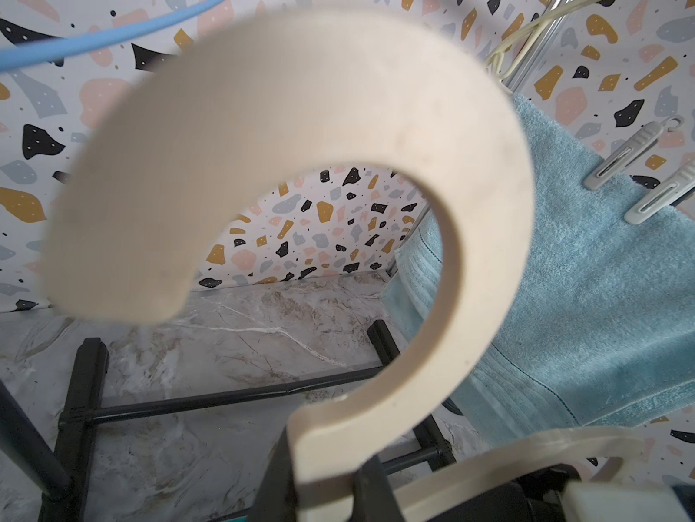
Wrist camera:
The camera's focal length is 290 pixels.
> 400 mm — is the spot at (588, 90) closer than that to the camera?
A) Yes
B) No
B) No
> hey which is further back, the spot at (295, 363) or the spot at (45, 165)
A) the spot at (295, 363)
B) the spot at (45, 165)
A) the spot at (295, 363)
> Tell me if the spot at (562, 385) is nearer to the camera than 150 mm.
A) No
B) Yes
A) No
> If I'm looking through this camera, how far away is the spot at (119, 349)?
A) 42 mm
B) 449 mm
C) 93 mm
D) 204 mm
B) 449 mm
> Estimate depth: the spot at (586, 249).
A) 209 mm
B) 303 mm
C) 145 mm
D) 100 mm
B) 303 mm
